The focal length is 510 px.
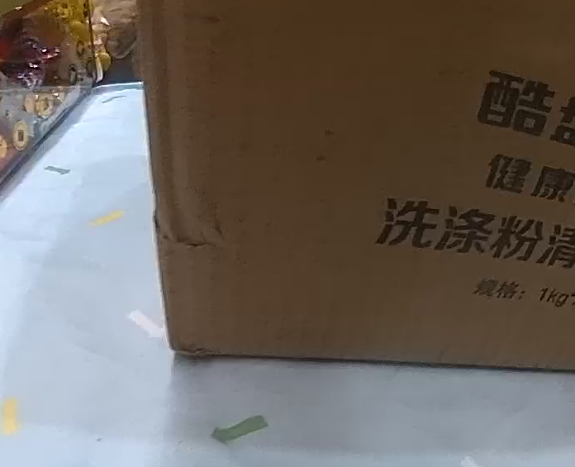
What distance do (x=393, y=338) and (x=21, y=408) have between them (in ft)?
0.363

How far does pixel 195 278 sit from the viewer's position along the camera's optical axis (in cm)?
12.5

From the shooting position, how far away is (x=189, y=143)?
10.3 cm

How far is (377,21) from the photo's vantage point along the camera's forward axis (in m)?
0.089

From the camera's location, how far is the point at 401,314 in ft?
0.446

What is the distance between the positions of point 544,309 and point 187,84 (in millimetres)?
113

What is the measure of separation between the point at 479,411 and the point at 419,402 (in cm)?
2.0

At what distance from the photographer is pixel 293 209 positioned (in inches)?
4.48

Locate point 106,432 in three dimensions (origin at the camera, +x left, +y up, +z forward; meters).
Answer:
(0.049, -0.053, 0.123)

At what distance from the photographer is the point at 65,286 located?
0.554ft

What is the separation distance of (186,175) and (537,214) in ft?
0.271

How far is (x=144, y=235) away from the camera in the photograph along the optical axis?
19.4 cm

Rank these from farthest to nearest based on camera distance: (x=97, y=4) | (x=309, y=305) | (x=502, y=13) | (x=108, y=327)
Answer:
(x=97, y=4)
(x=108, y=327)
(x=309, y=305)
(x=502, y=13)

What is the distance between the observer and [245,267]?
0.405 ft

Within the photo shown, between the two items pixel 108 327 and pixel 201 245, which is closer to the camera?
pixel 201 245

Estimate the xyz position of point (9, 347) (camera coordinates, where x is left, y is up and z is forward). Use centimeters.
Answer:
(9.0, -3.3, 14.5)

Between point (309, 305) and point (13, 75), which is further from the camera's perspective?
point (13, 75)

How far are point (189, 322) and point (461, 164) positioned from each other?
0.081m

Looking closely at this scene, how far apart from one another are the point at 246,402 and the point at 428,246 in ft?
0.215

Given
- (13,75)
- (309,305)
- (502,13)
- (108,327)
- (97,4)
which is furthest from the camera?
(97,4)

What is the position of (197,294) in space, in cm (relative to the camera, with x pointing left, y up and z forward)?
(2.3, -1.6, 12.9)

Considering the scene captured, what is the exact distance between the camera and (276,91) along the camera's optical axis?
0.097 m

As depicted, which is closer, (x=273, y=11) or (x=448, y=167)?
(x=273, y=11)
